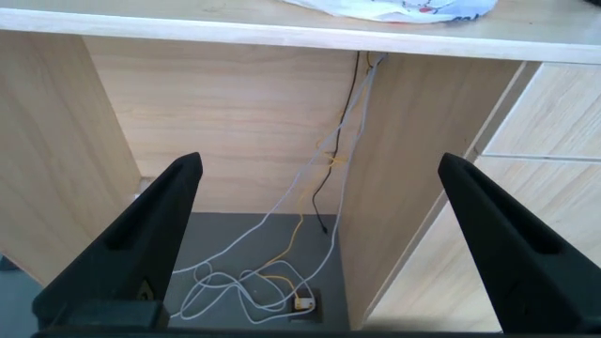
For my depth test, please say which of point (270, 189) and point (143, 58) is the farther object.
point (270, 189)
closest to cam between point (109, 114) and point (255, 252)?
point (109, 114)
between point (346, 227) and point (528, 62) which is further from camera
point (346, 227)
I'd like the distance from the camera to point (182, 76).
around 86.7 centimetres
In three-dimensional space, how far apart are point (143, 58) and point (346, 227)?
around 81.7 centimetres
